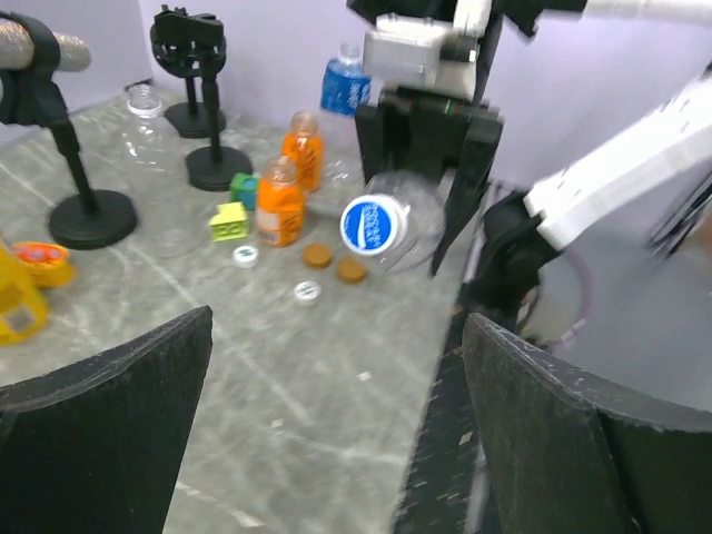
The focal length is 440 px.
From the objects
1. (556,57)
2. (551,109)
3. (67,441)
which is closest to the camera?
(67,441)

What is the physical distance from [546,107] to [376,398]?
0.525 metres

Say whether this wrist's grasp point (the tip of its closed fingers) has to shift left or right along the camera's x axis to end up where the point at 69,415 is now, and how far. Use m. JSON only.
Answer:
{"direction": "left", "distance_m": 0.044}

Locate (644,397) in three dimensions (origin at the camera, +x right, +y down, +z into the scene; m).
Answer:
(0.054, 0.024, 0.081)

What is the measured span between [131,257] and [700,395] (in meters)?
0.717

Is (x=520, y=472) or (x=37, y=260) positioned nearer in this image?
(x=520, y=472)

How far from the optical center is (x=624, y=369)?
1.736 ft

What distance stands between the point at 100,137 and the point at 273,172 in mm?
382

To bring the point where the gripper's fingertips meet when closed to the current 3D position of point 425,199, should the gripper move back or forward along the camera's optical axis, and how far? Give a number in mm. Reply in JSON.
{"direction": "forward", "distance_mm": 109}

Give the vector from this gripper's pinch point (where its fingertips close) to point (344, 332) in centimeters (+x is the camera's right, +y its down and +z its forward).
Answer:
(-0.6, 5.6, 36.4)

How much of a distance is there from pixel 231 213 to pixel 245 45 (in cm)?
38.2

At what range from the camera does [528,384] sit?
0.092m

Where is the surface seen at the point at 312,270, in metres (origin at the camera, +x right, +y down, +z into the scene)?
(-0.056, 0.002, 0.575)

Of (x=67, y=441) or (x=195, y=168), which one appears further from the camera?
(x=195, y=168)

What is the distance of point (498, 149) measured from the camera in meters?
0.746

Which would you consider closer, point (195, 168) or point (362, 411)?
point (362, 411)

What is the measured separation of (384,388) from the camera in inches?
18.49

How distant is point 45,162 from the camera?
2.129 feet

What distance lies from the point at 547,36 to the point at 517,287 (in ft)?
1.228

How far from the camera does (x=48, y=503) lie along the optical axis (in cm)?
7.1

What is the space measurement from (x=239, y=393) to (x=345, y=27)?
58.7 cm

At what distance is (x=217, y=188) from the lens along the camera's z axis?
65.6 centimetres

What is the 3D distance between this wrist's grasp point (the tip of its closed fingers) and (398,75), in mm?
154

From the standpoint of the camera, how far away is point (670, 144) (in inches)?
15.12

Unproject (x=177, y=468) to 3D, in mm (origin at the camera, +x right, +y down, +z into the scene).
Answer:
(-50, 56, 121)

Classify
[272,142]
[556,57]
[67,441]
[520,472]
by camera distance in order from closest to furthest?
[67,441], [520,472], [556,57], [272,142]

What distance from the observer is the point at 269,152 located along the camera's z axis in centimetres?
75.2
